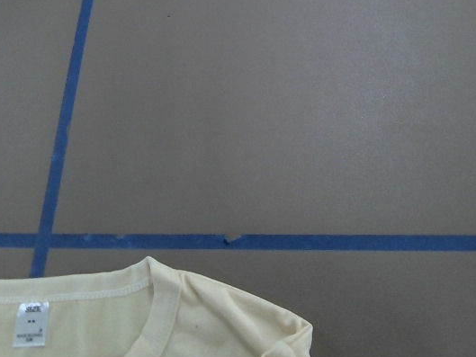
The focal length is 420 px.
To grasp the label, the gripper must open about 2.0 cm.
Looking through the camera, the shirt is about 25.5 cm away.
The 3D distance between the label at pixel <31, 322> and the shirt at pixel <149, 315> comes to 7.7 cm.
